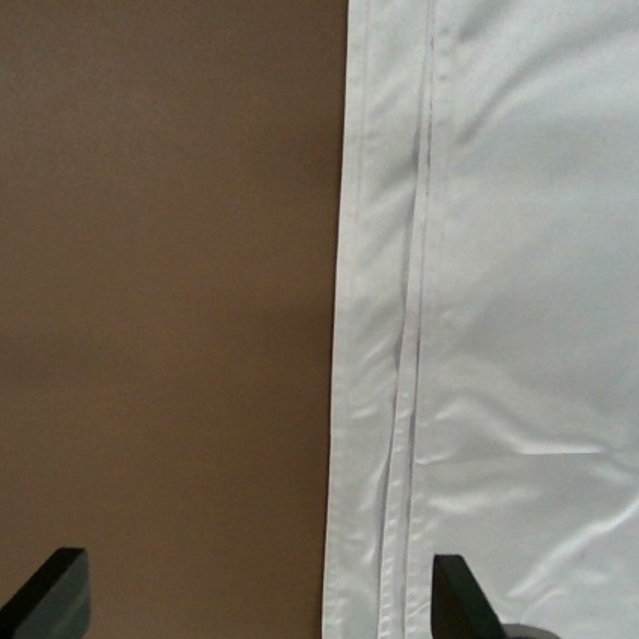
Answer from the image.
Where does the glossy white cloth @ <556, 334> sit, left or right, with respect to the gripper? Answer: right
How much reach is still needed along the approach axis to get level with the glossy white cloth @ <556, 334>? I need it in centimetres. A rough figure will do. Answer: 21 cm
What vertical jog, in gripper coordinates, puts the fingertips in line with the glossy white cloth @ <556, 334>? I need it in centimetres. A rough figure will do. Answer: 6 cm up
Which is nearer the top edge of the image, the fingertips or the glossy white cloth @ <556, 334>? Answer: the glossy white cloth @ <556, 334>
